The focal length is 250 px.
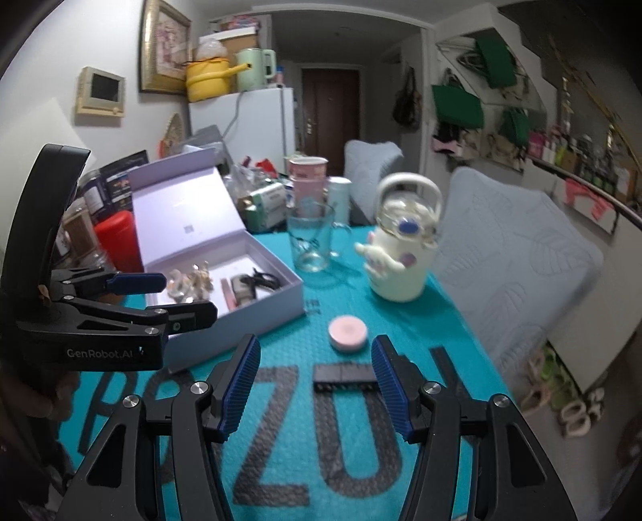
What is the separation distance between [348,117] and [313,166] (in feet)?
12.074

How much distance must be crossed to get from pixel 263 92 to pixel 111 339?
1218 millimetres

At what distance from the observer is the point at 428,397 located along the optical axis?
7.0 cm

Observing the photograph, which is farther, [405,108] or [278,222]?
[405,108]

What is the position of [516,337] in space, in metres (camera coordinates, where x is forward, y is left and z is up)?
(0.309, -0.343, -0.109)

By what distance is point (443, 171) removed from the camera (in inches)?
70.87

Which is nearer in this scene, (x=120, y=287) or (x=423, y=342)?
(x=120, y=287)

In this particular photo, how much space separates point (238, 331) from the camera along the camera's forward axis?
1.028ft

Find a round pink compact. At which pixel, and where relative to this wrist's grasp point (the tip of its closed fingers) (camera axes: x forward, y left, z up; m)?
(347, 332), offset (0.183, -0.040, -0.039)

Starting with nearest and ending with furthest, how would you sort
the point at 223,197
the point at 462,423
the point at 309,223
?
the point at 462,423 < the point at 309,223 < the point at 223,197

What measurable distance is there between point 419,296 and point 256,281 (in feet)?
0.924

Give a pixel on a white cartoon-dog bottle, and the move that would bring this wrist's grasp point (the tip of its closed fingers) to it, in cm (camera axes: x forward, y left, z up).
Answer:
(401, 257), offset (19.5, -11.6, 5.9)

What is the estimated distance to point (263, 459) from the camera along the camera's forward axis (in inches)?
7.59

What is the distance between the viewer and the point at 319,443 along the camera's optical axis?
8.22 inches

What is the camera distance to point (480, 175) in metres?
0.466

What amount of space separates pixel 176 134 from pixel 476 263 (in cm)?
102.1

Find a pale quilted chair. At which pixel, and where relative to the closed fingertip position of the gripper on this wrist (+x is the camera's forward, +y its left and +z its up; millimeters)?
[518, 257], offset (218, -377, 68)

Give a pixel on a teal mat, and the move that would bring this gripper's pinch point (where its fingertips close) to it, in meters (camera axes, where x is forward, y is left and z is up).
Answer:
(281, 353), offset (0.180, 0.046, -0.068)

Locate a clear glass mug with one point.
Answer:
(311, 241)

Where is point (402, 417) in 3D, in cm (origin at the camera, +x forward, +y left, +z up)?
(7.0, -2.9, -4.9)

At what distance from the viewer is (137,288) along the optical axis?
17.5 centimetres

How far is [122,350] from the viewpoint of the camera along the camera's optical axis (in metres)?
0.081
